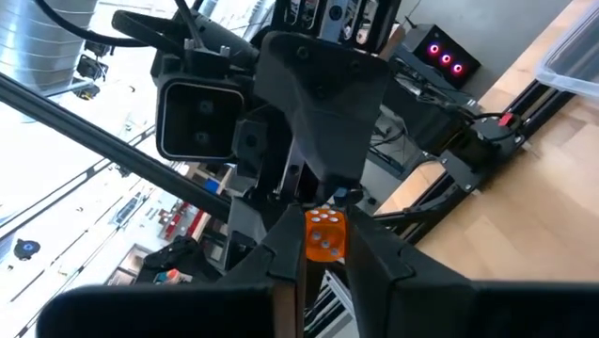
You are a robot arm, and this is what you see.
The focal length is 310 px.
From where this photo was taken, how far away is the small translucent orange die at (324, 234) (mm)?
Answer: 99 millimeters
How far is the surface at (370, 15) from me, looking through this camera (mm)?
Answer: 156 millimeters
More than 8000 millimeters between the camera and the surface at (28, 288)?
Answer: no
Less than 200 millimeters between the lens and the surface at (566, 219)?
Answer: no
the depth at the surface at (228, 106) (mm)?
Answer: 176 millimeters
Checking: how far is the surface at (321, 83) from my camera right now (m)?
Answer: 0.128 meters
